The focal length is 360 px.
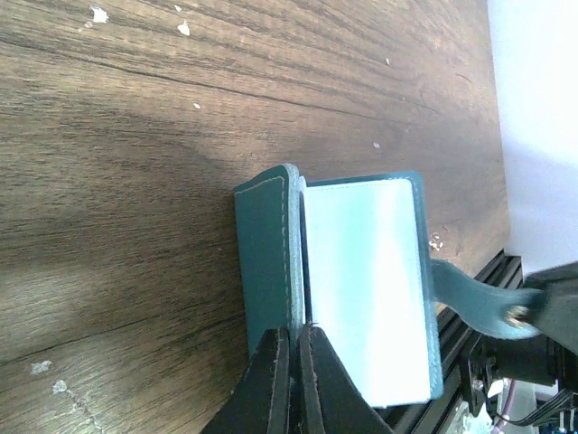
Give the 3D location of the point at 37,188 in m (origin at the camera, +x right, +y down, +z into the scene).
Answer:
(-0.073, -0.009, 0.100)

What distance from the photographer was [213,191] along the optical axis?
0.479 ft

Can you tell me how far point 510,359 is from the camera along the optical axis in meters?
0.394

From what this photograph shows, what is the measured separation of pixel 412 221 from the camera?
0.141 m

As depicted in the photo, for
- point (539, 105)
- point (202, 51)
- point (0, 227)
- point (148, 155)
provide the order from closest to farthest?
point (0, 227), point (148, 155), point (202, 51), point (539, 105)

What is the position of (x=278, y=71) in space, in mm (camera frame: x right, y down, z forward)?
(-7, -76, 182)

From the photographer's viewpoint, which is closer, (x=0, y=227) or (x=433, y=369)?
(x=0, y=227)

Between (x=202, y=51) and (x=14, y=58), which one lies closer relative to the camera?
(x=14, y=58)

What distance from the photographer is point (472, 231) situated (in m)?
0.438

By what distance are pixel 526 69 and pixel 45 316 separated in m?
0.765

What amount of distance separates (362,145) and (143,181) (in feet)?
0.527

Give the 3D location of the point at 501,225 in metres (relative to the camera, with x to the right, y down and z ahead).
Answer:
(0.339, 0.009, 0.569)

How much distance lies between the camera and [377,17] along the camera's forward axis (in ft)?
0.904

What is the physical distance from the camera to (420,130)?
326 mm

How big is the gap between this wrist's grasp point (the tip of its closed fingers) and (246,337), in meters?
0.064

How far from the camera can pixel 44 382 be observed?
0.098 m

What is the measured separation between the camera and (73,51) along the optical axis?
0.358 feet

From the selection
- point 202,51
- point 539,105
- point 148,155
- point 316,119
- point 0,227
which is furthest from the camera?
point 539,105

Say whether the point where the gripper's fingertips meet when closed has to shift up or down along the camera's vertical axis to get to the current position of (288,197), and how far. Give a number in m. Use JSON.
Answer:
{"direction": "up", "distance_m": 0.041}

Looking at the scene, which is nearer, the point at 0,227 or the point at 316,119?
the point at 0,227

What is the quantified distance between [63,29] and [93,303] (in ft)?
0.278

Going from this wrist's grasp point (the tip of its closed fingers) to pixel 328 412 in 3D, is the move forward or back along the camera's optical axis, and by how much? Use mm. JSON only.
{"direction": "back", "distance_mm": 42}

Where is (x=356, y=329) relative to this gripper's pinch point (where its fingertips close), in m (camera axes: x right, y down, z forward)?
(0.023, 0.005, 0.034)

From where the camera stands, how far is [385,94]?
0.900 ft

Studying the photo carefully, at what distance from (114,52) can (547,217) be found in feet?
2.374

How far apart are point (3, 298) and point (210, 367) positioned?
0.074m

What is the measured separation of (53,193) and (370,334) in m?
0.114
